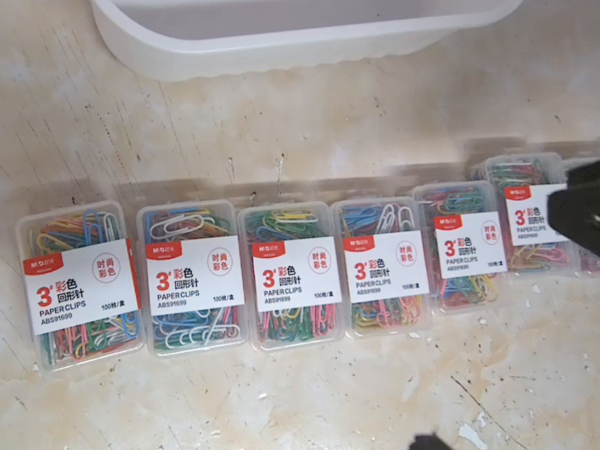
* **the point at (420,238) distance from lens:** 27.2 centimetres.
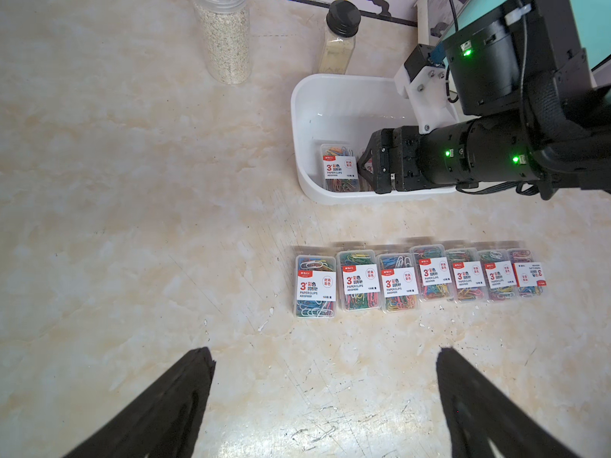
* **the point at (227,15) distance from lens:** 28.2 centimetres.
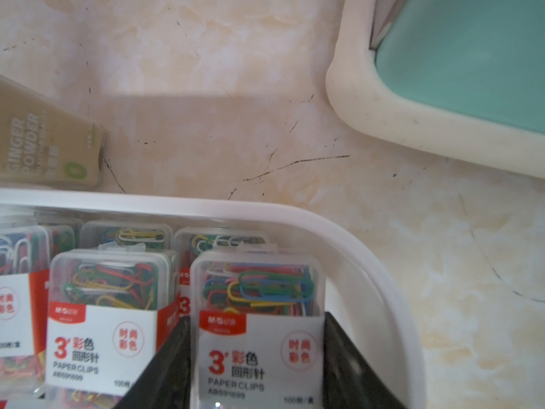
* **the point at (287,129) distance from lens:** 14.4 centimetres.
